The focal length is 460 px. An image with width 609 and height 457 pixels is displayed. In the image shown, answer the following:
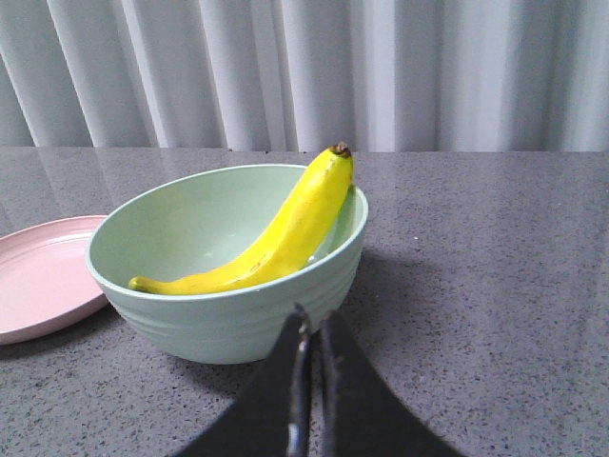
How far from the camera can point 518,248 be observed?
433 mm

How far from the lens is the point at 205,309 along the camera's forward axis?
0.255 m

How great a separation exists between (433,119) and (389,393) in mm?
653

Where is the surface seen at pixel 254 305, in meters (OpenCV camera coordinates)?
(-0.030, 0.048, 0.259)

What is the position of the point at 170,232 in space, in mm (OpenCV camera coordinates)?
(-119, 12, 405)

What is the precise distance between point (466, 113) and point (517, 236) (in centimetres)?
26.4

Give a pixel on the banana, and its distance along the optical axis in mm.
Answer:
(277,239), 358 mm

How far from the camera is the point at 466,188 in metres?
0.557

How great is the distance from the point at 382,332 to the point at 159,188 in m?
0.220

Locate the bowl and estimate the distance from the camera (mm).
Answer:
(229,315), 260 mm

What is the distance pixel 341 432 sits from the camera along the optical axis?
0.219 feet

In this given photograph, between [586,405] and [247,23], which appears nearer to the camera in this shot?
[586,405]

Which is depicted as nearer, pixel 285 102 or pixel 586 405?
pixel 586 405

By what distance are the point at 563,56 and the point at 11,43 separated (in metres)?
0.887

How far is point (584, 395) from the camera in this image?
284mm

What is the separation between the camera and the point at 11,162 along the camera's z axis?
863mm

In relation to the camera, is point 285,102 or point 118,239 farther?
point 285,102

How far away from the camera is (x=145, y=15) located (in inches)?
28.93

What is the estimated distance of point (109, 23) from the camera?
2.526 feet
